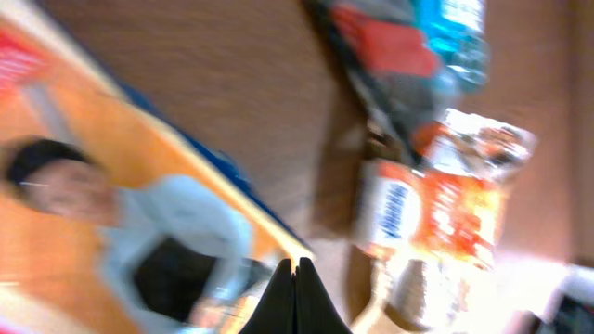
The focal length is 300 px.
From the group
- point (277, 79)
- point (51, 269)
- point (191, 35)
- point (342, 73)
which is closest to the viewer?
point (51, 269)

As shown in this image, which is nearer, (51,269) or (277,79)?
(51,269)

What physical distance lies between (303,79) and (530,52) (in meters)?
0.423

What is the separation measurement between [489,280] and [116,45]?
0.413 meters

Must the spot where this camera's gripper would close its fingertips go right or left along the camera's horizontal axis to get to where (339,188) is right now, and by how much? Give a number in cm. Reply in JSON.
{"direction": "right", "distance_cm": 2.6}

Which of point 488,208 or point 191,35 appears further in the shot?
point 488,208

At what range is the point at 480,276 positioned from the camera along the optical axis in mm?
237

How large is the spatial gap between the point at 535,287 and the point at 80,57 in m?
0.619

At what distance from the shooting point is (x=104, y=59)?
106mm

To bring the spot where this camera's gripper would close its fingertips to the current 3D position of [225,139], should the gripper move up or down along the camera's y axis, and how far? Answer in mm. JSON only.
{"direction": "up", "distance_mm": 46}

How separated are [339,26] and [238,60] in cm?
6.4

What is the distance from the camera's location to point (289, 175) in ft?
0.523

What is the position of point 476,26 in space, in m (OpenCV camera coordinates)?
(0.127, -0.101, 0.212)

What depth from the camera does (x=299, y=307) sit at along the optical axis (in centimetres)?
6.6

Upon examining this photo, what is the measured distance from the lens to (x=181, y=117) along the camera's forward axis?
0.124m

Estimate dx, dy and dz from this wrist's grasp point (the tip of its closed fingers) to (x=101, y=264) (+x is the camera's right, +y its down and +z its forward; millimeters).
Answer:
(-66, -1, 7)

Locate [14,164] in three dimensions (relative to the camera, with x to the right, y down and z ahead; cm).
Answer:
(-8.5, -0.1, 9.0)

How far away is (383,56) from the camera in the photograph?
0.549 feet

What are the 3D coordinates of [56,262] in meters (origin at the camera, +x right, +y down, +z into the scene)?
(-0.078, 0.031, 0.096)

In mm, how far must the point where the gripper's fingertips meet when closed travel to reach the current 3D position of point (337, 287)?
102

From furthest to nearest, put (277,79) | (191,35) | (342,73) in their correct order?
(342,73) → (277,79) → (191,35)

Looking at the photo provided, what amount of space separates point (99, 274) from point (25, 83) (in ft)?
0.212

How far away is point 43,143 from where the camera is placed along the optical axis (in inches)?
3.68

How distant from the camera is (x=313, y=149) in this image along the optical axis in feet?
0.555

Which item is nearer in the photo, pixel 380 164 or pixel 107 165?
pixel 107 165

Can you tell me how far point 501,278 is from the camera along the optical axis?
0.372m

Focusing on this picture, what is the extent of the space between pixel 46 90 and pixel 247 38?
0.081m
